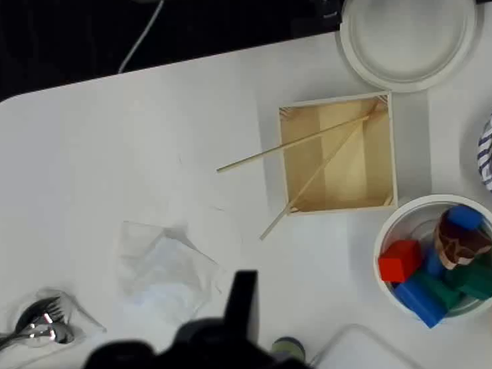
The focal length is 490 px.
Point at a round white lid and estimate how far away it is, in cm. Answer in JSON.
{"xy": [410, 34], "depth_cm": 56.6}
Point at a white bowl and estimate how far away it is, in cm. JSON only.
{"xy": [432, 199], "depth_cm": 54.4}
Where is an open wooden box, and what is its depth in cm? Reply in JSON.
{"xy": [364, 173], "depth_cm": 61.3}
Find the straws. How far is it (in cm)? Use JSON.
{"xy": [306, 138], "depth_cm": 59.4}
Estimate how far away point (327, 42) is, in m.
0.590
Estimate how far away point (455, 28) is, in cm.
55.4
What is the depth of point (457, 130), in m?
0.582
